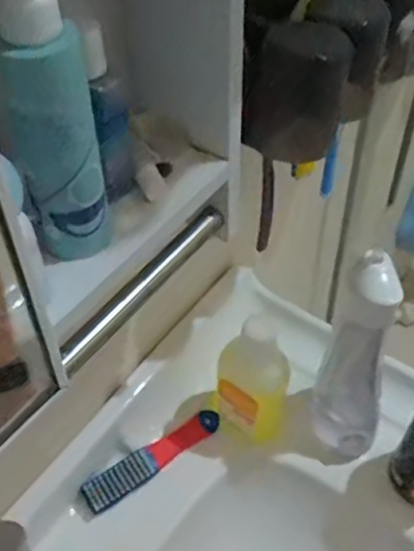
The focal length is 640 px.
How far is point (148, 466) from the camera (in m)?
0.618
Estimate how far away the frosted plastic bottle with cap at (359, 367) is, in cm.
58.2
